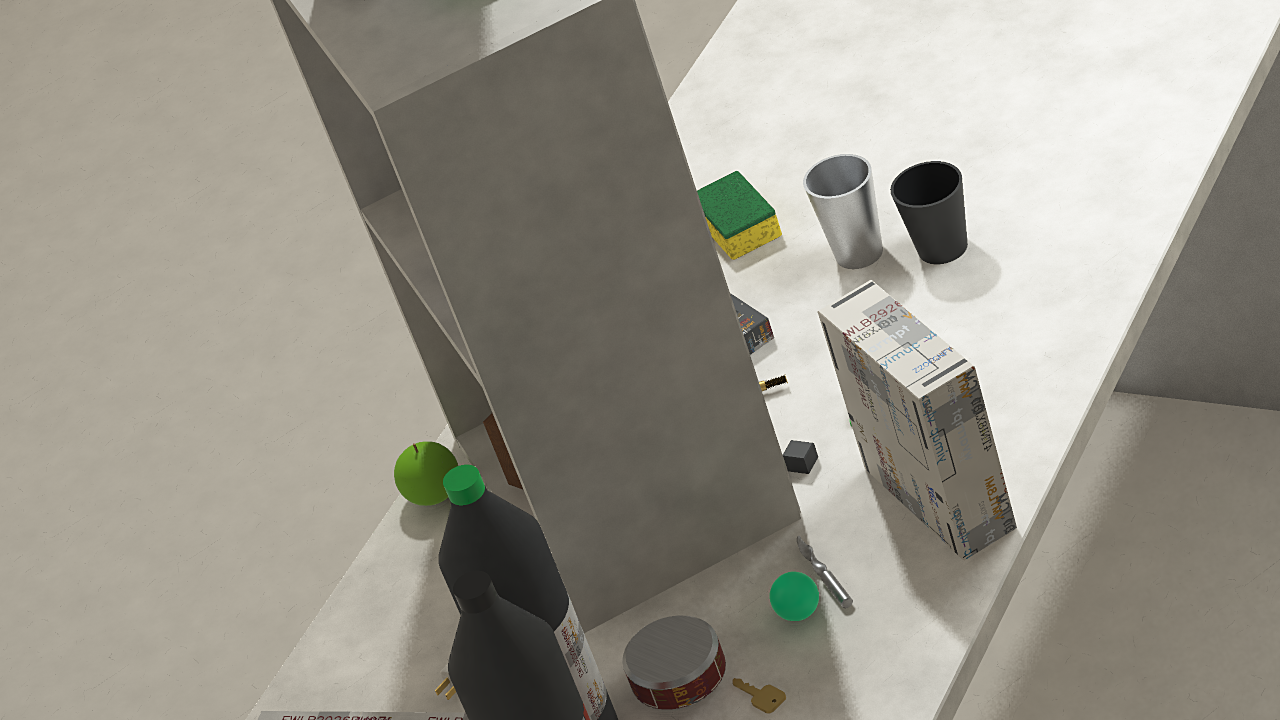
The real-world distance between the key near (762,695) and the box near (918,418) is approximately 0.27 meters.
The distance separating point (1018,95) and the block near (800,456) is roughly 0.56 meters.
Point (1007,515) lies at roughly 2.58 meters from the camera.
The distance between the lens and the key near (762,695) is 2.52 meters.
